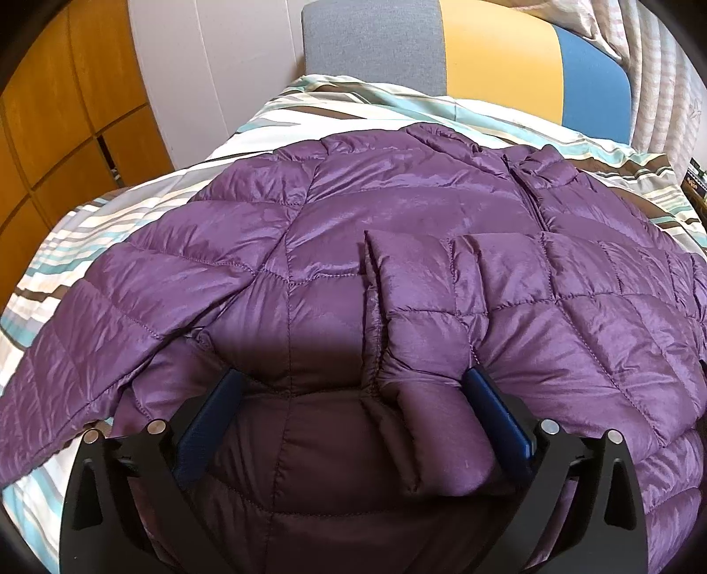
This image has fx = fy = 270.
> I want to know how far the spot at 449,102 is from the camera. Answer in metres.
0.486 metres or so.
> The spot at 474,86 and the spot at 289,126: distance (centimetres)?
Straight line: 50.6 centimetres.
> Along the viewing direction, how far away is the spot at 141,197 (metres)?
Around 0.240 metres.
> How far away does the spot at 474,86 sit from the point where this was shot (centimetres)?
Somewhere near 48.8 centimetres.
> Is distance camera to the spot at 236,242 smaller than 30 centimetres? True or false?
True
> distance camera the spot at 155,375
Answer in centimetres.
It's 9.5 centimetres away.
